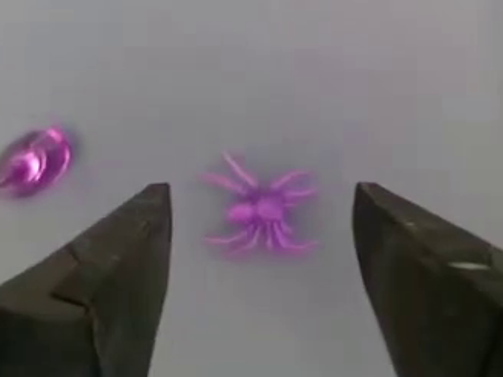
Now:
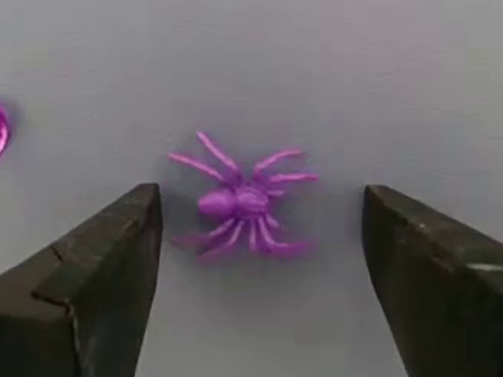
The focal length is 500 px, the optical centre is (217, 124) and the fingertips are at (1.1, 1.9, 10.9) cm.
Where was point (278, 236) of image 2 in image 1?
[290, 239]
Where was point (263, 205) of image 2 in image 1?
[279, 214]
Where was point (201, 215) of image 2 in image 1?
[227, 222]
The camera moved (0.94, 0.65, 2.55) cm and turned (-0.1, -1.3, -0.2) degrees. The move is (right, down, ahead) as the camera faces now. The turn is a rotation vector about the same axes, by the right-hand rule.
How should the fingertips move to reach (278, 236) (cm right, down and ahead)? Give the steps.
Same point in image 1: (290, 239)
Lens distortion: small
Without the rotation = (290, 239) rotated by (0.1, 1.3, 0.2) degrees = (301, 239)
Disparity in x = 301 − 278 = 23 px
Pixels from centre = 301 − 217 = 84 px
Depth = (focal length × move right − pixels from centre × move ahead) / disparity = (500 × 0.94 − 84 × 2.55) / 23 = (470 − 214.2) / 23 = 255.8 / 23 = 11.1 cm
Right of the camera = (x − centre x) × depth / focal length = (278 − 217) × 11.1 / 500 = 1.4 cm
Down from the camera = (y − centre y) × depth / focal length = (236 − 124) × 11.1 / 500 = 2.5 cm
From the fingertips = (right, down, depth) − fingertips = (1.4, 2.5, 11.1) − (1.1, 1.9, 10.9) = (0.3, 0.6, 0.2) cm
Would the fingertips close on that exact spot? yes
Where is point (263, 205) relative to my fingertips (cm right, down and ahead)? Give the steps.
Same point in image 1: (279, 214)
Lens distortion: small
Without the rotation = (279, 214) rotated by (0.1, 1.3, 0.2) degrees = (290, 214)
Disparity in x = 290 − 263 = 27 px
Pixels from centre = 290 − 217 = 73 px
Depth = (focal length × move right − pixels from centre × move ahead) / disparity = (500 × 0.94 − 73 × 2.55) / 27 = (470 − 186.15) / 27 = 283.85 / 27 = 10.5 cm
Right of the camera = (x − centre x) × depth / focal length = (263 − 217) × 10.5 / 500 = 1.0 cm
Down from the camera = (y − centre y) × depth / focal length = (205 − 124) × 10.5 / 500 = 1.7 cm
From the fingertips = (right, down, depth) − fingertips = (1.0, 1.7, 10.5) − (1.1, 1.9, 10.9) = (-0.1, -0.2, -0.4) cm
Would the fingertips close on that exact spot? yes
